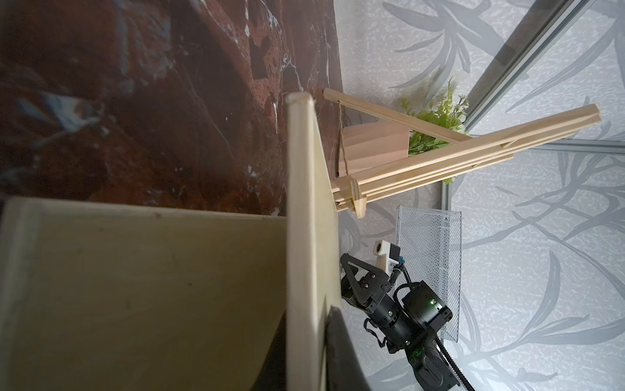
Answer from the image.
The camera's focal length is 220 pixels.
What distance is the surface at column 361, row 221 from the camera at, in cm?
Approx. 82.9cm
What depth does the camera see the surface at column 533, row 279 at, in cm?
Approx. 68.9cm
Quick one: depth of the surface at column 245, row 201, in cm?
Approx. 17.2cm
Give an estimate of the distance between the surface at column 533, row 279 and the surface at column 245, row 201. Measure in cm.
Approx. 94.3cm
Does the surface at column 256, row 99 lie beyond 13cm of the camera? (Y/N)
Y
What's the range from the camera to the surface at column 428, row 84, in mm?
Approx. 596mm
